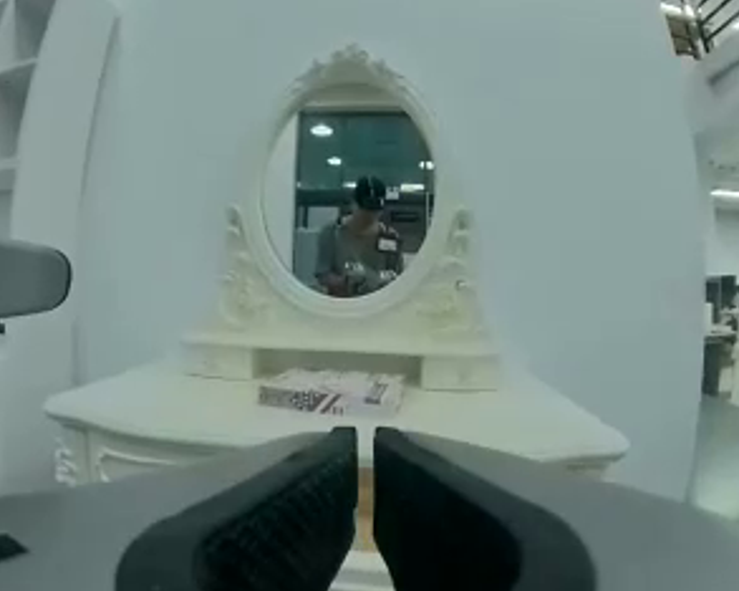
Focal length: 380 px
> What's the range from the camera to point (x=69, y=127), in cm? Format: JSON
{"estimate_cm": 89.4}
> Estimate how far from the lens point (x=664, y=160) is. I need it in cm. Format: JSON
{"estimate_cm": 90.0}
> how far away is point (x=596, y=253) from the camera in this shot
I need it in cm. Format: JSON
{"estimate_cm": 91.5}
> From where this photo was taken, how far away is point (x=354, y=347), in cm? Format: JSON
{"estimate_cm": 84.5}
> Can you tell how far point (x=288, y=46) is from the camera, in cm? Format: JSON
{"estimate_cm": 93.0}
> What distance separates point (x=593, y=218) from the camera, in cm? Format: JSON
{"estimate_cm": 91.2}
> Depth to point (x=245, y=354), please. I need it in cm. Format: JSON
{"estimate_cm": 83.7}
